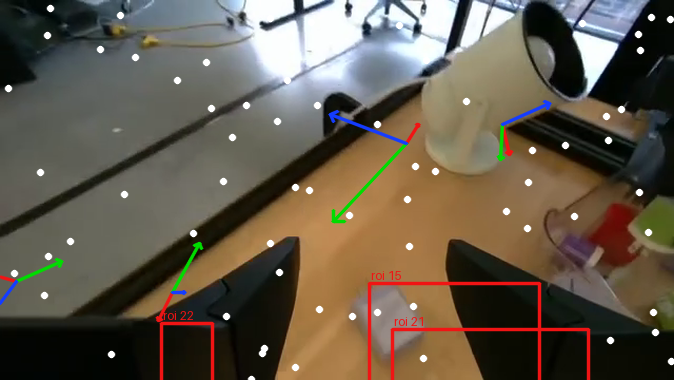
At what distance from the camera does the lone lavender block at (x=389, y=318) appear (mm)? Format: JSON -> {"estimate_mm": 295}
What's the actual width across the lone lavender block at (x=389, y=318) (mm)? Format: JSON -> {"estimate_mm": 46}
